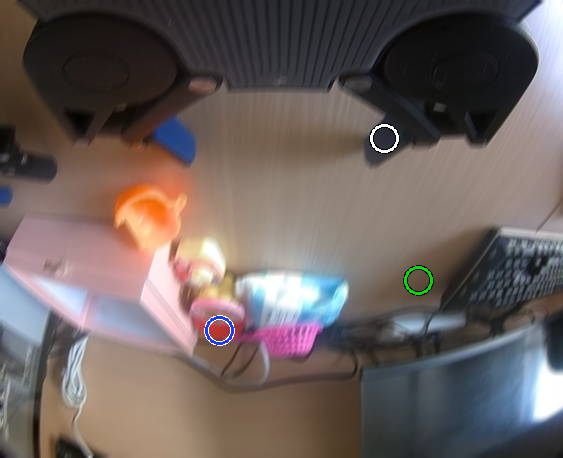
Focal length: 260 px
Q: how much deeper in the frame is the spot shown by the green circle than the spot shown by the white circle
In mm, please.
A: around 181 mm
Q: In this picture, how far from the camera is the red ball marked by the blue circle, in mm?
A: around 296 mm
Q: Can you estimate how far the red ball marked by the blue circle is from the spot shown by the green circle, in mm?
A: around 252 mm
